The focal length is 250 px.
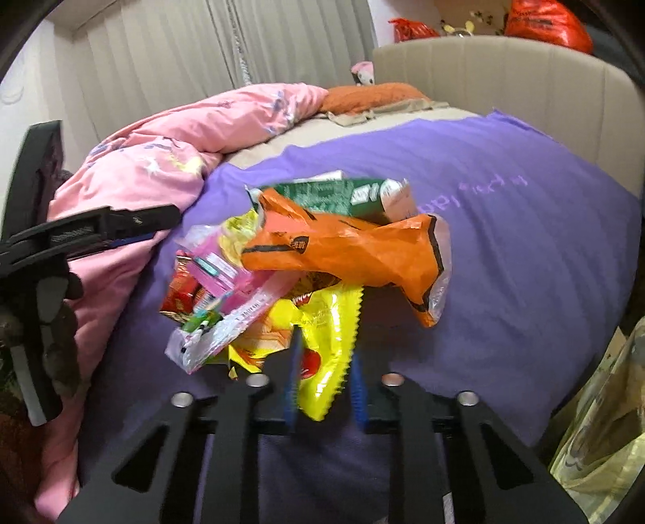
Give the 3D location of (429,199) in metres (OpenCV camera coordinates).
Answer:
(0.126, -0.084, 0.267)

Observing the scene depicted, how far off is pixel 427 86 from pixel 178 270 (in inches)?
46.28

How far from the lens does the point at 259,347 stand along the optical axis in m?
0.140

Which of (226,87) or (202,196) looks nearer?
(202,196)

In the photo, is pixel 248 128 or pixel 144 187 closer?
pixel 144 187

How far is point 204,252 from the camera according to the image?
0.201 metres

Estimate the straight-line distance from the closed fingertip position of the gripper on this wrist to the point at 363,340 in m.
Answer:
0.043

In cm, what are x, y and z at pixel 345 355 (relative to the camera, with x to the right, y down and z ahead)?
(1.0, 3.7, 10.3)

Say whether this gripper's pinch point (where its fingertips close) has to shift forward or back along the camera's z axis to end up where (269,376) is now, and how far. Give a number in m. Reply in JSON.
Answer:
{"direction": "back", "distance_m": 0.049}

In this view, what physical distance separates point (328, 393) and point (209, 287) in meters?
0.128

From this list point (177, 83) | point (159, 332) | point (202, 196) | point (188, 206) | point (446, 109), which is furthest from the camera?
point (177, 83)

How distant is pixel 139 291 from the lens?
25.7 cm

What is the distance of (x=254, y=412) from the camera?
0.064m

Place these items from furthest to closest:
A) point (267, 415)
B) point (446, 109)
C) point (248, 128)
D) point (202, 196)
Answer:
point (446, 109), point (248, 128), point (202, 196), point (267, 415)

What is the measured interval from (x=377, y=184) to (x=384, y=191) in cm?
1.1

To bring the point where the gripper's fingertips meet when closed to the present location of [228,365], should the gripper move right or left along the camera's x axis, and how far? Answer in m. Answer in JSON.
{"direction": "left", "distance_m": 0.065}

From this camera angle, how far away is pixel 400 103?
2.252 ft

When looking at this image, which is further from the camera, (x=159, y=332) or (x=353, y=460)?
(x=159, y=332)

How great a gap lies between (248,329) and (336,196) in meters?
0.130

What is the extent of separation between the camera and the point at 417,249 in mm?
109

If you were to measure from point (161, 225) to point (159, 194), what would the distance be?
0.248m

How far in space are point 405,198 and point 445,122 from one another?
1.913 feet

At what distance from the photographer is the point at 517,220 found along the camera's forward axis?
20.8 cm

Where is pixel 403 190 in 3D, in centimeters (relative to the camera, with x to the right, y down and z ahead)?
(5.9, -5.9, 16.9)

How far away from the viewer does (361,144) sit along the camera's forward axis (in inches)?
18.30

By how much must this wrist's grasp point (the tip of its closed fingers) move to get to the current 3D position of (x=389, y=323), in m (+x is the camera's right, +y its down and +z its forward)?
(0.045, 0.000, 0.037)

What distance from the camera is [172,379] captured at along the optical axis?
16.3cm
